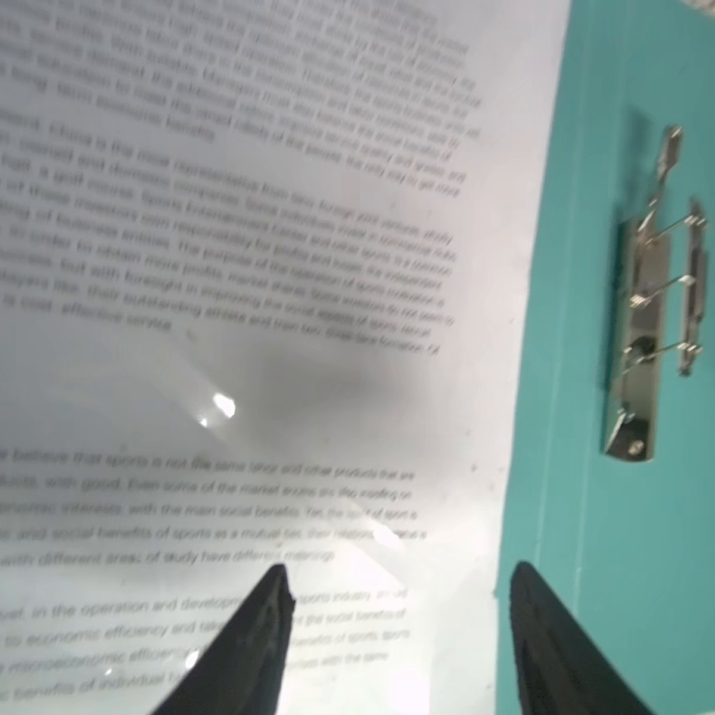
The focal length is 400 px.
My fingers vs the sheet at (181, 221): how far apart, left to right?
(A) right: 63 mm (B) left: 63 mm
(B)
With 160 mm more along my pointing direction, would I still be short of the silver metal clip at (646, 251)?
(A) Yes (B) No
(B)
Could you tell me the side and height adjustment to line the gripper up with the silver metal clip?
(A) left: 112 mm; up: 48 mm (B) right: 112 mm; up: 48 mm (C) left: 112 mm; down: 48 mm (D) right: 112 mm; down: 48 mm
(B)
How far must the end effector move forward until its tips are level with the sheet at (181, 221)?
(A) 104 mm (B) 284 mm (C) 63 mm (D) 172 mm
(C)
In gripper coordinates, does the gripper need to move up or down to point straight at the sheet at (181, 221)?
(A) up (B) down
(A)
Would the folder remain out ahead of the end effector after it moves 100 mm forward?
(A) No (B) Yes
(A)
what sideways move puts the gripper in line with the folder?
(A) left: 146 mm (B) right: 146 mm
(B)
